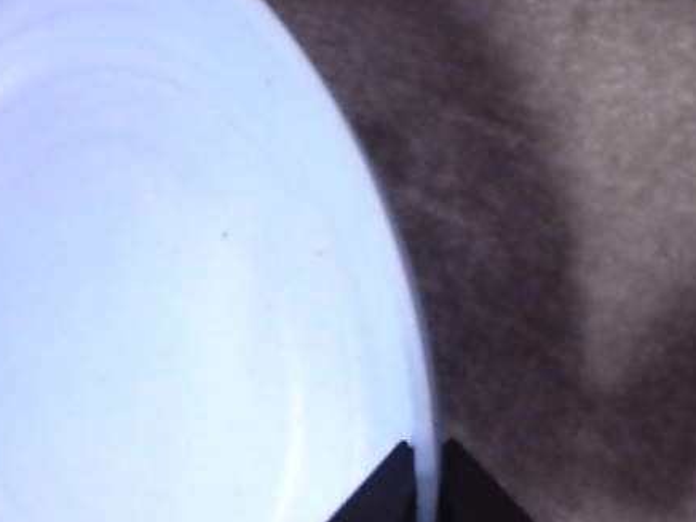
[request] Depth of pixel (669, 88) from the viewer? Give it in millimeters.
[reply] Approximately 111 mm.
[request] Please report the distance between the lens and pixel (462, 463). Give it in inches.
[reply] About 4.2 in from the camera.
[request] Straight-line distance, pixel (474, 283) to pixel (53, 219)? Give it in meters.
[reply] 0.101 m or so.
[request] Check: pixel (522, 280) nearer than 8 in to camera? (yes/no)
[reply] yes
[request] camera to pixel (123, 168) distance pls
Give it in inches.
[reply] Looks like 6.3 in.
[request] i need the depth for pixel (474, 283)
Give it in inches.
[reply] I'd say 5.1 in.
